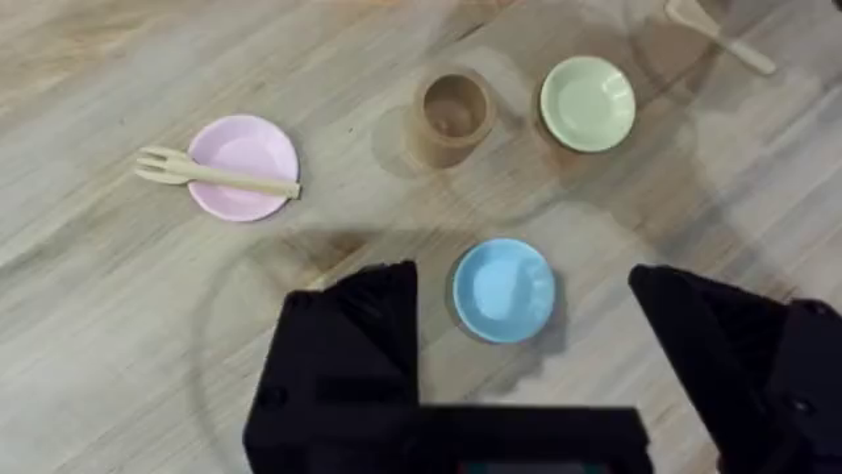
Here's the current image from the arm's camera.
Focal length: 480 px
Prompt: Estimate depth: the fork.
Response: 13.4 inches.

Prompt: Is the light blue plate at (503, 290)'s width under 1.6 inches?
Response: No.

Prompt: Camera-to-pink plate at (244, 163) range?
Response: 14.0 inches.

